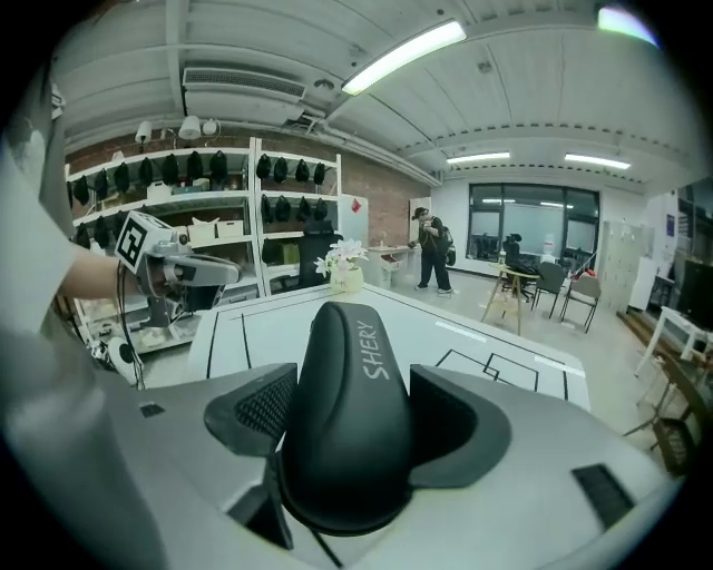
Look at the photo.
**whether pixel (373, 139) is farther from the viewer than pixel (301, 189)
Reply YES or NO.**
YES

**How long would a straight line from pixel (266, 216) to pixel (373, 139) be? Report lengths in metres. Tell me briefly.**
As the crow flies, pixel (266, 216) to pixel (373, 139) is 2.79 metres.

**At what distance from the camera does pixel (382, 252) appear? Report lengths in metres. Tell me briefly.**
Measured from the camera, pixel (382, 252) is 2.81 metres away.

**Are the camera and pixel (266, 216) less than 2.2 metres apart? Reply YES or NO.**
YES

**How far into the scene is pixel (263, 149), counting from the camera? Report lengths in metres. Tell me briefly.**
The photo places pixel (263, 149) at a depth of 1.71 metres.

